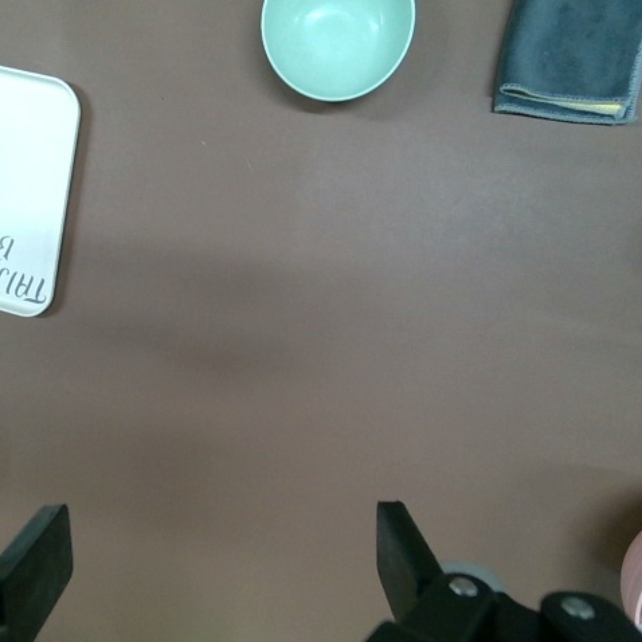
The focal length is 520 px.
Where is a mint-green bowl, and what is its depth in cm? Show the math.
Location: (332, 47)
Opposite edges: (265, 49), (407, 49)
Size in pixels = 407 - 265 = 142 px
Actual size ≈ 12.7 cm
Depth = focal length · actual size / size in pixels = 520 · 12.7 / 142 = 46.5 cm
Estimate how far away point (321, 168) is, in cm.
53.1
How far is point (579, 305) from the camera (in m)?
0.515
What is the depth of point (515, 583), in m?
0.578
